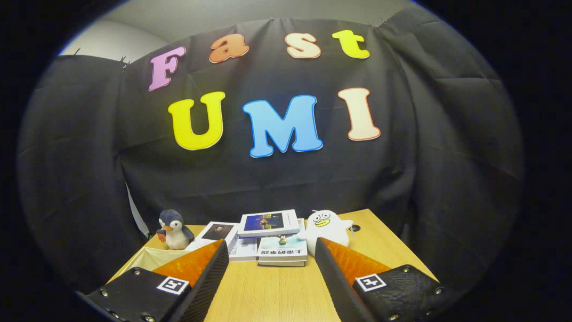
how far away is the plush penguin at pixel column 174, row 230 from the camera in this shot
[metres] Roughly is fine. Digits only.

0.53

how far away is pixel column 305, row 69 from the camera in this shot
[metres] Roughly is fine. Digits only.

0.78

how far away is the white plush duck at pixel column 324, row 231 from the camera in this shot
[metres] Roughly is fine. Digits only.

0.52

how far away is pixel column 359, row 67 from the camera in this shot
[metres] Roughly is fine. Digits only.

0.77

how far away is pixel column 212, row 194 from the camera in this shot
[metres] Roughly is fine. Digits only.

0.89

